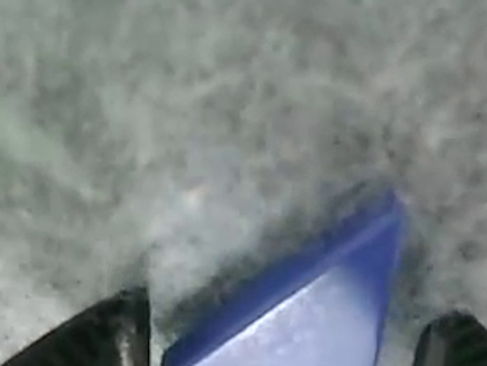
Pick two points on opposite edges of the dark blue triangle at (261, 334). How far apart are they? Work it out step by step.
Real size ≈ 2.9 cm
Endpoints: (197, 322), (377, 357)
Apparent size = sqrt((377 - 197)^2 + (357 - 322)^2) = 183 px
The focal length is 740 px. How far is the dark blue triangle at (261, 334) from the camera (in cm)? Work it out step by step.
Distance = focal length * real size / apparent size = 740 * 2.9 / 183 = 11.7 cm
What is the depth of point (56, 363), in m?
0.103
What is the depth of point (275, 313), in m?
0.114
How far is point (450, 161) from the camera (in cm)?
10.7
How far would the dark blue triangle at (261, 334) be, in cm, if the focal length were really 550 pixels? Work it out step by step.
Distance = focal length * real size / apparent size = 550 * 2.9 / 183 = 8.7 cm
